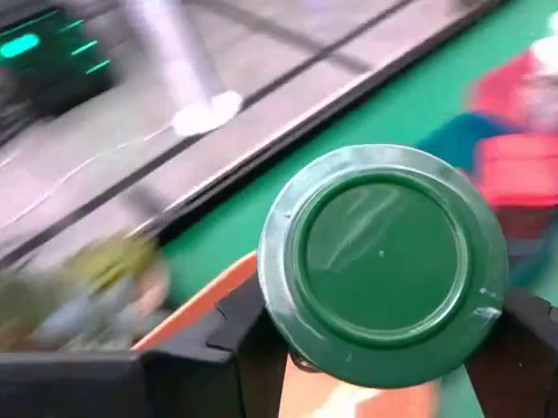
Before the grasp: does the green-lidded jar seen at (383,264) fit within a 7 centimeters grip aperture?
yes
